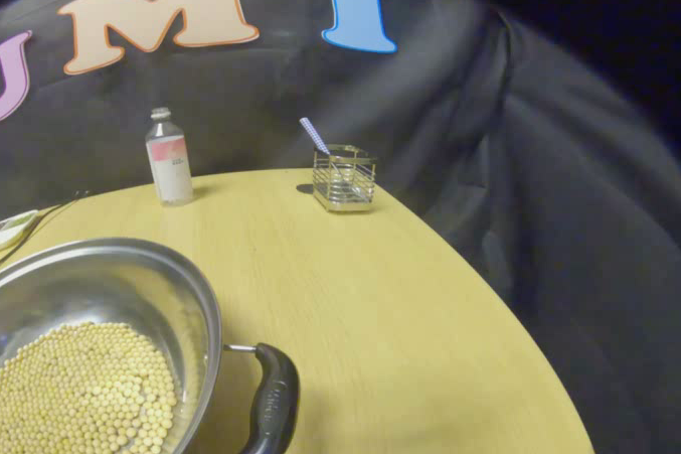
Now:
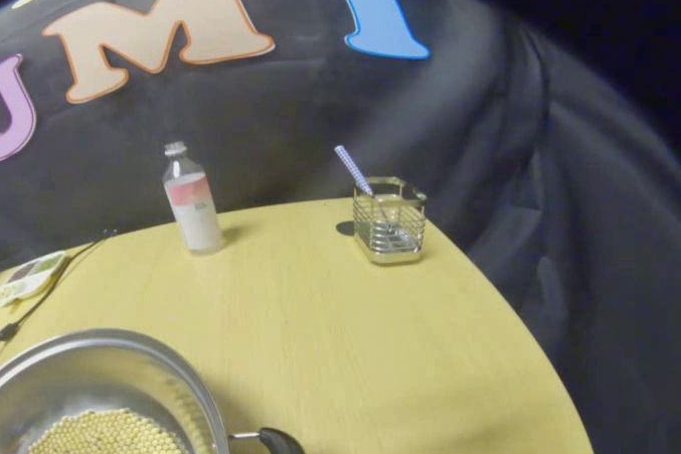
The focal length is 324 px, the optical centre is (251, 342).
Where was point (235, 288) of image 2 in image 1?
[207, 230]
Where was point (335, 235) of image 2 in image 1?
[295, 193]
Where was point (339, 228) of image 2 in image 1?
[299, 188]
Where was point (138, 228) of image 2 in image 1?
[110, 190]
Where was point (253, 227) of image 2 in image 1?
[221, 186]
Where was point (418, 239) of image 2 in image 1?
[369, 192]
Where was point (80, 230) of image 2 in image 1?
[52, 193]
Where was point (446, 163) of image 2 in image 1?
[399, 141]
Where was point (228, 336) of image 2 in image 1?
[204, 263]
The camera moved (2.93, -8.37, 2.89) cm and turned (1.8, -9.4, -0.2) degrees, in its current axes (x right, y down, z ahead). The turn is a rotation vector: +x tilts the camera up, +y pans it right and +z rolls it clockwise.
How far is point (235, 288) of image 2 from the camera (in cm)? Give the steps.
In image 1: (207, 230)
Lens distortion: too large to triangulate
Estimated depth: about 39.3 cm
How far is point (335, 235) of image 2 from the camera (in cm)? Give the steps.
In image 1: (295, 193)
Lens distortion: too large to triangulate
Estimated depth: about 44.4 cm
